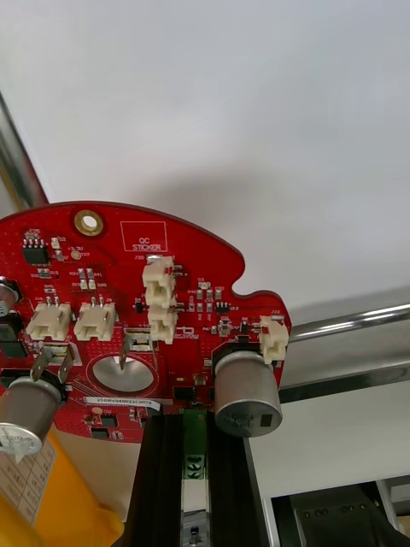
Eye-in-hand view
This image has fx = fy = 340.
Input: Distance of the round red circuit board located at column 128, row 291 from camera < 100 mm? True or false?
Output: True.
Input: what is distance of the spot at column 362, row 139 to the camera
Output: 132 mm.
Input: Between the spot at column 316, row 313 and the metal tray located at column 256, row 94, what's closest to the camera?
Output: The metal tray located at column 256, row 94.
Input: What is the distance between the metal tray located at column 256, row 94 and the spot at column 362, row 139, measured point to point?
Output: 47 mm.
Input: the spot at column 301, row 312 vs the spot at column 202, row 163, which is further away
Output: The spot at column 301, row 312.
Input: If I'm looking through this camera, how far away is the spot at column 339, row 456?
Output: 240 mm.
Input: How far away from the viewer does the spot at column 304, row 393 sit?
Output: 156 mm.
